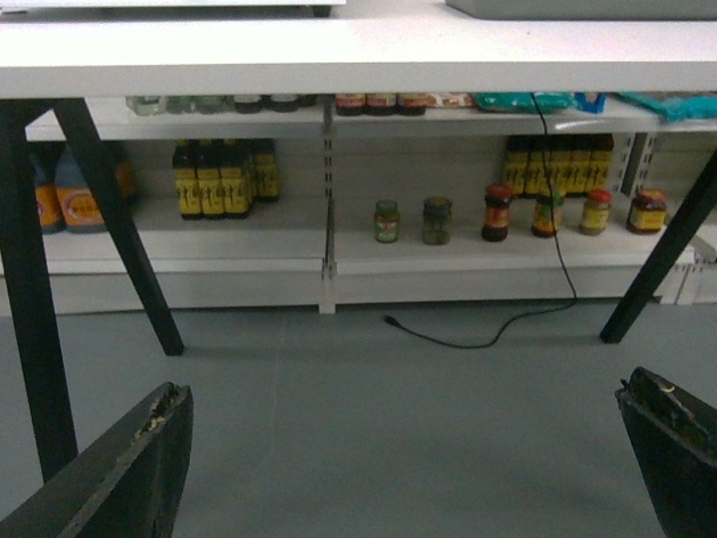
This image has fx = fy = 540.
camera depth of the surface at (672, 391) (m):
0.09
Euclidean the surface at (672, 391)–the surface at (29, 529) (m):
0.10
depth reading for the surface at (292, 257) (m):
1.29
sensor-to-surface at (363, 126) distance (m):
1.16
